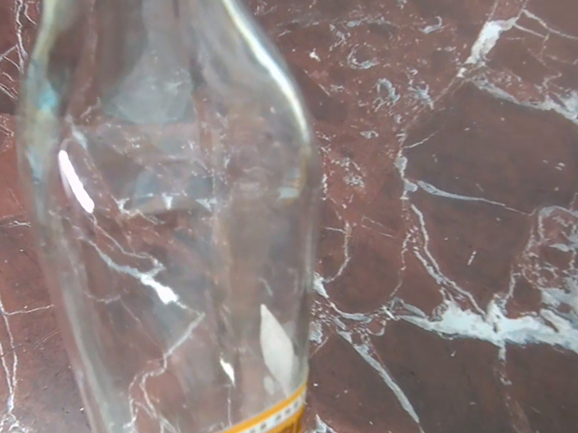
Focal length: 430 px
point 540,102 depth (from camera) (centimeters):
29.8
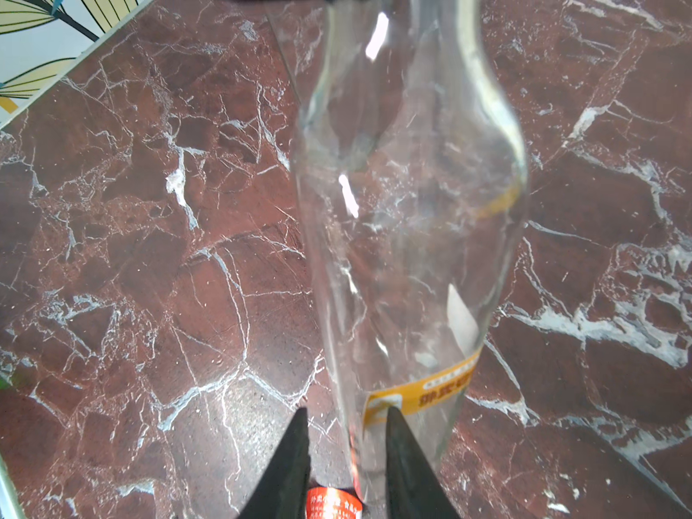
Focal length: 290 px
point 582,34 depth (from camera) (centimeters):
27.2
